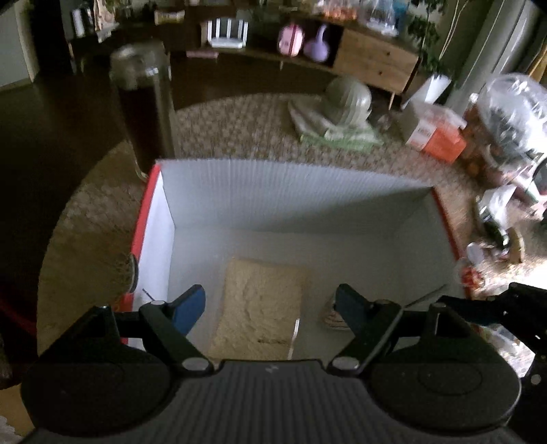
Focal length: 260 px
Q1. How far is pixel x=476, y=179 from me, looking through this camera?
A1. 17.5 inches

Q2. Roughly how far is pixel x=476, y=179 from pixel x=422, y=34 in the actual scene?
A2. 54.0 inches

Q3. What distance separates pixel x=188, y=157 from the camera?
A3. 13.5 inches

Q4. From the camera, how far is pixel x=221, y=336?
A4. 8.0 inches

Q5. Q: distance between pixel x=189, y=125 and pixel x=118, y=133?
A5. 39.8 inches

